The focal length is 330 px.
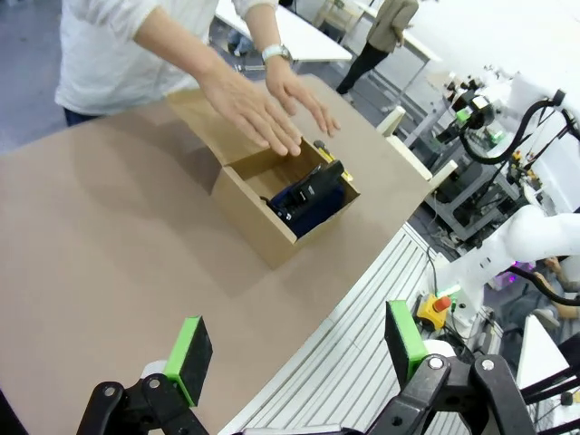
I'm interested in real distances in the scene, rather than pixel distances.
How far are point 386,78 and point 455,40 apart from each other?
1.17 metres

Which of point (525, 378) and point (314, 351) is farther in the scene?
point (525, 378)

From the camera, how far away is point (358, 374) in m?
0.68

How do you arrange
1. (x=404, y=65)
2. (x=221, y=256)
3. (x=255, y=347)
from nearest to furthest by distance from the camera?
(x=255, y=347) < (x=221, y=256) < (x=404, y=65)

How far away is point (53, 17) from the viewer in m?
2.08

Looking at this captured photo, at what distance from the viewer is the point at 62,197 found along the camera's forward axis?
458 mm

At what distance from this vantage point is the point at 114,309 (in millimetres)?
412

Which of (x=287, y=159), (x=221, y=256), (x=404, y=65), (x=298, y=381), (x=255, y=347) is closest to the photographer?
(x=255, y=347)

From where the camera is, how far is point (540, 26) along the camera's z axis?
8.126ft

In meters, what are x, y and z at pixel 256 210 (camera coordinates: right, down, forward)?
(-0.054, -0.019, 0.536)

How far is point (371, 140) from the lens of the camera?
1.03 meters

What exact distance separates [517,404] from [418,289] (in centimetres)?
93.2

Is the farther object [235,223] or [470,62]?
[470,62]

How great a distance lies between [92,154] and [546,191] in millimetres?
2819

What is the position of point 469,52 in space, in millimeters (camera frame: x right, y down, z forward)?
(2175, -2060, 3183)

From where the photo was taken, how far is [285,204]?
0.56 m

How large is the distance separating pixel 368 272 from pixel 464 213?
225.1 cm

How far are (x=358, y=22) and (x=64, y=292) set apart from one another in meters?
4.56

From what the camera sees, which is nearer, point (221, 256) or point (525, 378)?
point (221, 256)

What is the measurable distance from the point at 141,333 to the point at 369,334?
21.34 inches

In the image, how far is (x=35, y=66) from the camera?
1674 mm

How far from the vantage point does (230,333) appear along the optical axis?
0.47 meters

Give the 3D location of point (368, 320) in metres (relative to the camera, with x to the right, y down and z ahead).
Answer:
(0.195, 0.244, 0.780)
